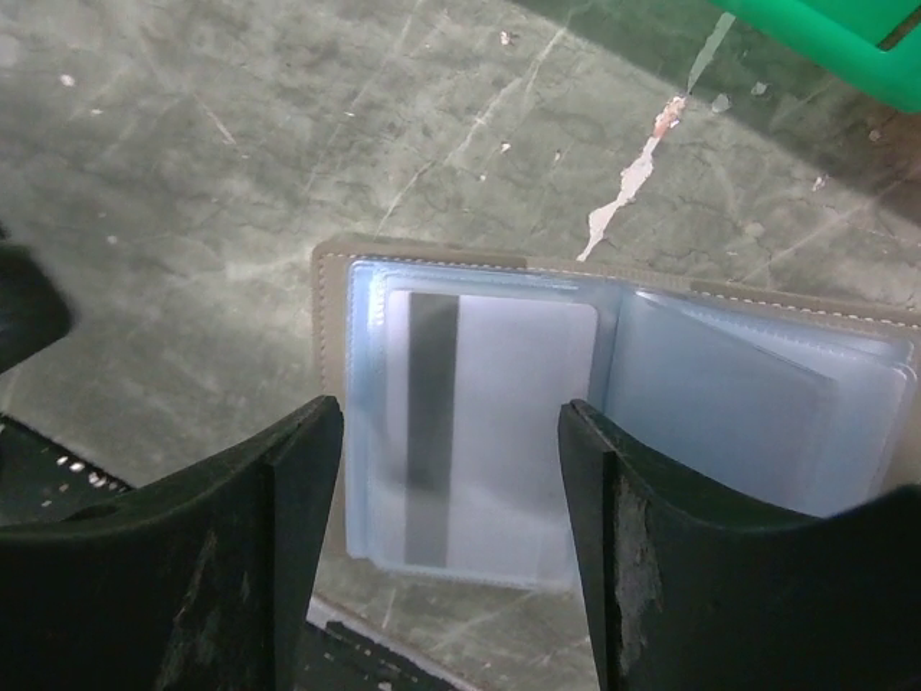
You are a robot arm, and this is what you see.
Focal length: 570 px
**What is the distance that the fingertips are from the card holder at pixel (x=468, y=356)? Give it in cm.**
1.3 cm

